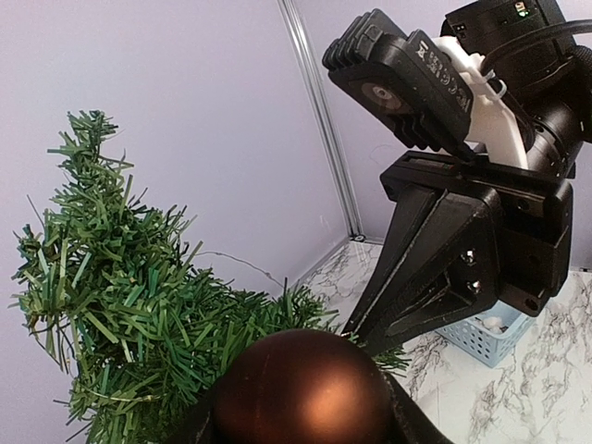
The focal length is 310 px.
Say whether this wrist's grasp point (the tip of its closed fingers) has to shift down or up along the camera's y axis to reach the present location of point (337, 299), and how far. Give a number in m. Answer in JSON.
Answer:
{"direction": "down", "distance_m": 0.101}

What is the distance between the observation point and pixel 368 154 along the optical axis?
0.796 meters

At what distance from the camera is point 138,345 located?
0.096 meters

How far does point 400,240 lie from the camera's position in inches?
5.18

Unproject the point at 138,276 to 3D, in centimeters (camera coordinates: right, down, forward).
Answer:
(-6.2, 1.8, 10.6)

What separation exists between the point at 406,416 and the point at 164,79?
627 mm

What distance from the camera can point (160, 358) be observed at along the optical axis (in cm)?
10.6

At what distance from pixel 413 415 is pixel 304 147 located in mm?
760

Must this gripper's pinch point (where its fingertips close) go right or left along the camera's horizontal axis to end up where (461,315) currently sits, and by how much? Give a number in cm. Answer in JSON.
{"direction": "right", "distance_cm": 7.8}

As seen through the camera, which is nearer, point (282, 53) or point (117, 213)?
point (117, 213)

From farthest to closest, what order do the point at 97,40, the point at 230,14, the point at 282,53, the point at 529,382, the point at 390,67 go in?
the point at 282,53 > the point at 230,14 > the point at 97,40 > the point at 529,382 > the point at 390,67

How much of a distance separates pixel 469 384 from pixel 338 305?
12.82 inches

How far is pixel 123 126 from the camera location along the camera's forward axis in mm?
473

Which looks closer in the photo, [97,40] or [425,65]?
[425,65]

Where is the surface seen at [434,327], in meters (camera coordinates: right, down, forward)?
(0.064, 0.048, 0.137)

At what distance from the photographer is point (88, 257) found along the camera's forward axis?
9.0cm

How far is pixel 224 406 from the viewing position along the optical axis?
0.063 metres

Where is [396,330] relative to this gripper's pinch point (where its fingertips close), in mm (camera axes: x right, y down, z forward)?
(42, -7, 39)

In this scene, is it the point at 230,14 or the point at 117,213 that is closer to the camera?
the point at 117,213

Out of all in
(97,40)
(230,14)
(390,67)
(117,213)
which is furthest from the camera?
(230,14)

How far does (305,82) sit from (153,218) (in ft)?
2.482

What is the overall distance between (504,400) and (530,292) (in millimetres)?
345

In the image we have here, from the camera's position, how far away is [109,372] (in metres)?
0.104

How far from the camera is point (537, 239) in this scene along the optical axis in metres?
0.104

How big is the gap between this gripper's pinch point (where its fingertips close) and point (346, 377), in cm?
3.5

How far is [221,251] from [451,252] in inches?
22.63

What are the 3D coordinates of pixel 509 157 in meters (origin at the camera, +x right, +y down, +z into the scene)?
(0.091, -0.031, 0.114)
